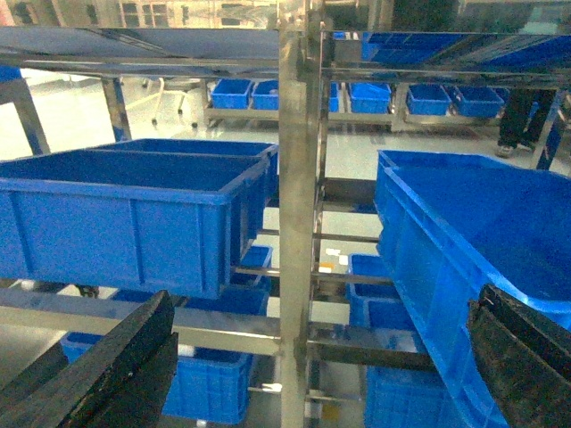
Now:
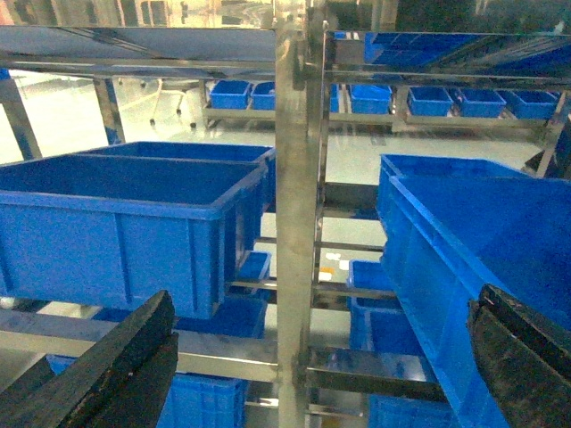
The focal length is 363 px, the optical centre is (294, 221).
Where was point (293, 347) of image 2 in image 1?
[295, 322]
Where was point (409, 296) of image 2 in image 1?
[402, 278]
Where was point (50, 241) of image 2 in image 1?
[69, 226]
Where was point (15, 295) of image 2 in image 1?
[35, 278]
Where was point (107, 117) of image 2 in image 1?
[115, 115]
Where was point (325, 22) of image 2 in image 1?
[322, 23]
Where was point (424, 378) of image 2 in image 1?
[415, 349]
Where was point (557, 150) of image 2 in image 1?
[548, 144]
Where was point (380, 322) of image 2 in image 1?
[378, 312]
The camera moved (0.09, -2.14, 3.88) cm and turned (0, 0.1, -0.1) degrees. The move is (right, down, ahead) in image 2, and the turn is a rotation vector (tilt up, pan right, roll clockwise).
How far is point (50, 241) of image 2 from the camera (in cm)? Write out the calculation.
In image 1: (69, 226)
Lens distortion: small
Without the rotation = (69, 226) rotated by (0, -0.1, 0.1) degrees = (68, 226)
Disparity in x = 68 - 50 = 18 px
Pixels from centre = 68 - 294 = -226 px
Depth = (focal length * move right - pixels from centre * move ahead) / disparity = (363 * 0.09 - (-226) * 3.88) / 18 = (32.67 - (-876.88)) / 18 = 909.55 / 18 = 50.5 cm
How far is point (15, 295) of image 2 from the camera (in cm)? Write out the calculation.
In image 1: (35, 278)
Lens distortion: small
Without the rotation = (35, 278) rotated by (0, -0.1, 0.1) degrees = (34, 278)
Disparity in x = 34 - 15 = 19 px
Pixels from centre = 34 - 294 = -260 px
Depth = (focal length * move right - pixels from centre * move ahead) / disparity = (363 * 0.09 - (-260) * 3.88) / 19 = (32.67 - (-1008.8)) / 19 = 1041.47 / 19 = 54.8 cm
